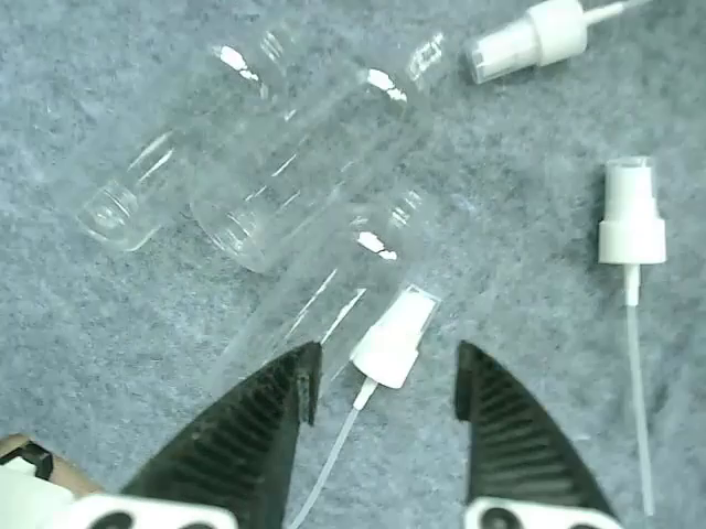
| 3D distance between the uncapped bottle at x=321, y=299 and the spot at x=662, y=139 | 0.154 meters. |
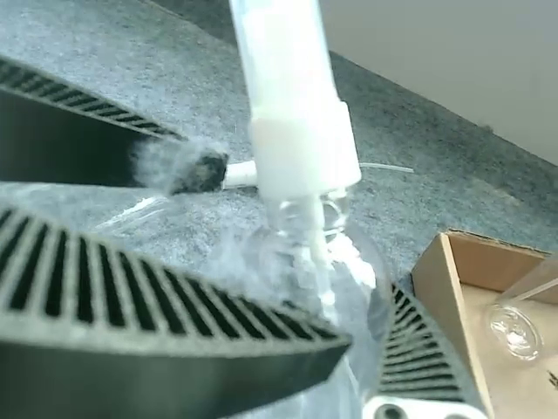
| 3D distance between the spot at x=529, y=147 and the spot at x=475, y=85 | 0.086 meters. |
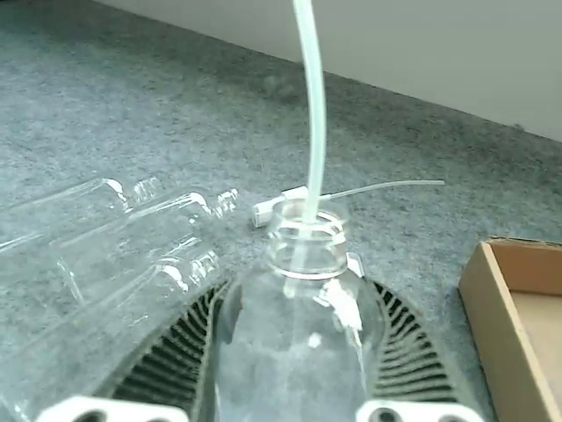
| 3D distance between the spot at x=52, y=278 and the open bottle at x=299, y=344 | 0.204 meters. |
